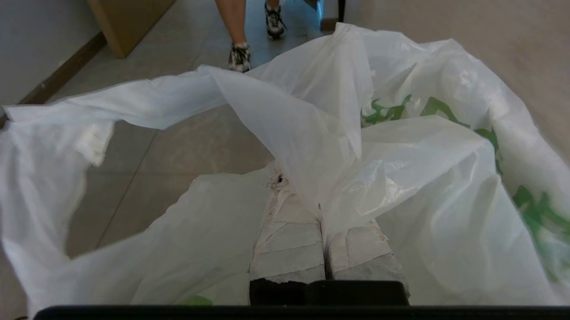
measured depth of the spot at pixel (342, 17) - 1674 mm
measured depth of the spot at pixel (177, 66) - 1524 mm
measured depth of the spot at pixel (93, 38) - 1615 mm
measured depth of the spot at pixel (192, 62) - 1541 mm
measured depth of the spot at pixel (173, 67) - 1510 mm
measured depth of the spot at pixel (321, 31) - 1774 mm
